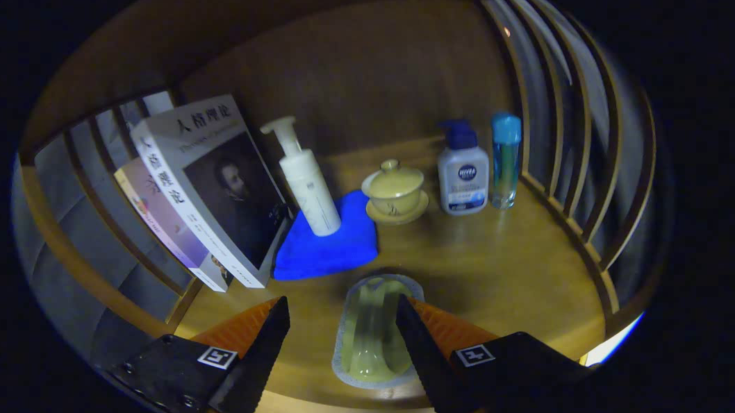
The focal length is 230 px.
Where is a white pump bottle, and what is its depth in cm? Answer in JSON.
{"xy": [299, 163], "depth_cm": 24.6}
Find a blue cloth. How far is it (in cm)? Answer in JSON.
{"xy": [314, 255], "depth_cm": 26.2}
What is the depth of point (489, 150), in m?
0.285
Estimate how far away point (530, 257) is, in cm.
18.5
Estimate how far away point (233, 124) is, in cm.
26.1
